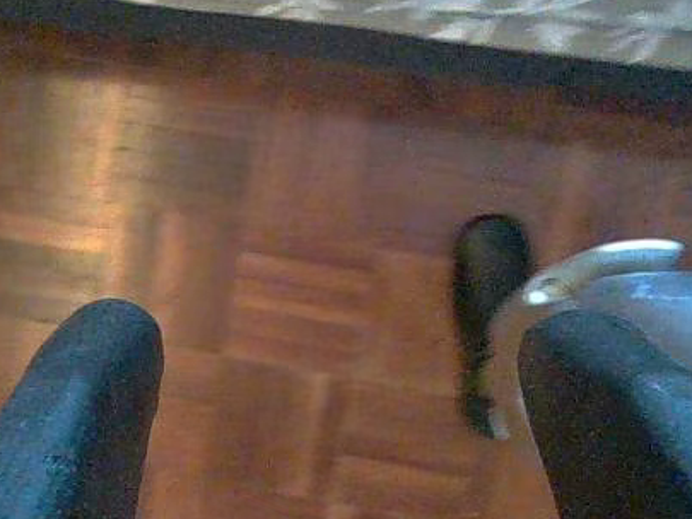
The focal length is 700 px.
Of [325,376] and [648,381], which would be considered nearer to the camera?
[648,381]

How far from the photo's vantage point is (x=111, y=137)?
0.612 meters

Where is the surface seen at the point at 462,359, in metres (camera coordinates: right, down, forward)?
(0.106, 0.094, 0.649)

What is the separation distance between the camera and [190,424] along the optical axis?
652 millimetres

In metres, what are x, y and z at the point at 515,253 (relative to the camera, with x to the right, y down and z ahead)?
(0.149, -0.005, 0.629)

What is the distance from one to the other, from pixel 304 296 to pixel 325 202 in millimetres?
89

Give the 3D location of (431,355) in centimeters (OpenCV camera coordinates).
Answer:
(7.8, 9.1, 65.0)

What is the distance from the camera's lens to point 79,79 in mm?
602

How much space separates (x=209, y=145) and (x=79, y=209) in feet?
0.439

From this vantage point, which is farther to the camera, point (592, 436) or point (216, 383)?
point (216, 383)

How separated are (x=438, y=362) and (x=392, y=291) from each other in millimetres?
81

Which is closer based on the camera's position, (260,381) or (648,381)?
(648,381)

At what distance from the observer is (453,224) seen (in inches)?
25.14

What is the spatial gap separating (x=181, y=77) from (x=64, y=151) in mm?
126

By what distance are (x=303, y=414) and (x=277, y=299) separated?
4.50 inches

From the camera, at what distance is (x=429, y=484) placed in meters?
0.663

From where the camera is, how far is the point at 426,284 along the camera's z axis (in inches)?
25.37

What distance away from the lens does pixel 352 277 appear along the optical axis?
641 mm

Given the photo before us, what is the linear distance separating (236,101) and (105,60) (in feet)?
0.395

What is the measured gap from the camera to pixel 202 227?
24.58 inches

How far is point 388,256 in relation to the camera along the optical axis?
0.640 meters
